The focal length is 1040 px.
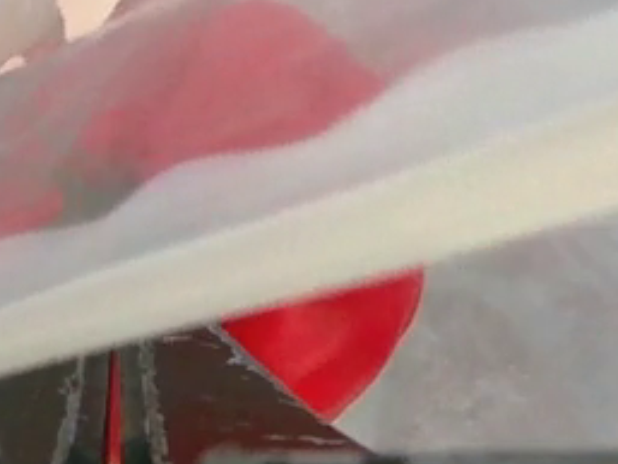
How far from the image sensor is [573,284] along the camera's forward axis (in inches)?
15.09

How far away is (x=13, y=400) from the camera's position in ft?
0.277

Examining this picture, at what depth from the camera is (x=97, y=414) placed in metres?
0.087

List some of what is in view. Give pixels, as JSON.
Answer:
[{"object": "tomato", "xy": [251, 116]}]

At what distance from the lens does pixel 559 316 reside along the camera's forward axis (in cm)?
38.1

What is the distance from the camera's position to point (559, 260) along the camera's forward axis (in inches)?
15.01
